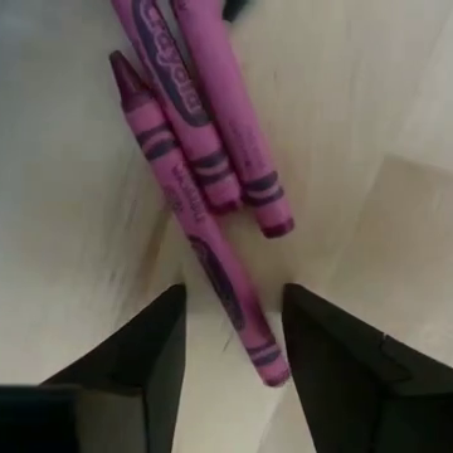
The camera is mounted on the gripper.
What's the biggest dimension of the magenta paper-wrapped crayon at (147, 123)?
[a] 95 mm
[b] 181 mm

a

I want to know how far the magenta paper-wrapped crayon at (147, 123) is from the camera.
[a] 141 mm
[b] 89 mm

b

